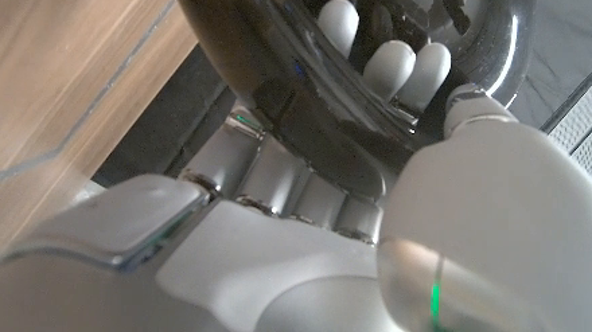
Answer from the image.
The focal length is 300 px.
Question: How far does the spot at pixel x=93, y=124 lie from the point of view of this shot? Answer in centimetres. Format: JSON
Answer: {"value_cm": 51.4}

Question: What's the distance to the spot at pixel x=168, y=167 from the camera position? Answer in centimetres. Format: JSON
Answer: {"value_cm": 78.2}

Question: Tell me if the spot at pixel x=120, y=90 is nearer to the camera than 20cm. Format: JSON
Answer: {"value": false}

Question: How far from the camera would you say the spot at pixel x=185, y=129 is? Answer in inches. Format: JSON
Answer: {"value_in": 29.6}

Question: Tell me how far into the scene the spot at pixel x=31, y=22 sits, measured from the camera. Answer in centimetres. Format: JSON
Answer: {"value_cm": 25.0}

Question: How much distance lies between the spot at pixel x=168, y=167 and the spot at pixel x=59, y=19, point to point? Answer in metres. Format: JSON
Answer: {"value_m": 0.533}

